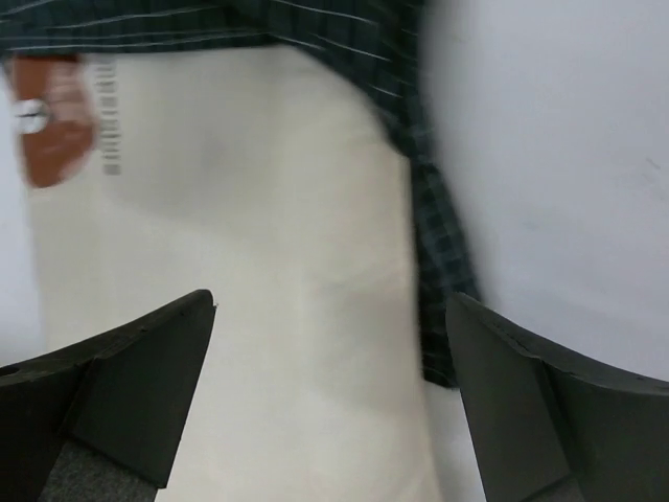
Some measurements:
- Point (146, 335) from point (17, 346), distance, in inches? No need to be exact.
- Best guess: 16 inches.
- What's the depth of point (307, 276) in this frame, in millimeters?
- Looks like 285 millimeters.
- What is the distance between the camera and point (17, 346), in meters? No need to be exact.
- Somewhere near 0.40 meters.
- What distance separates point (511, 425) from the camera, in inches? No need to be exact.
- 4 inches or so.
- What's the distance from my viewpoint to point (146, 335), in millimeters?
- 102 millimeters from the camera.
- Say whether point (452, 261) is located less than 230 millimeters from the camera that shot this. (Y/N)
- N
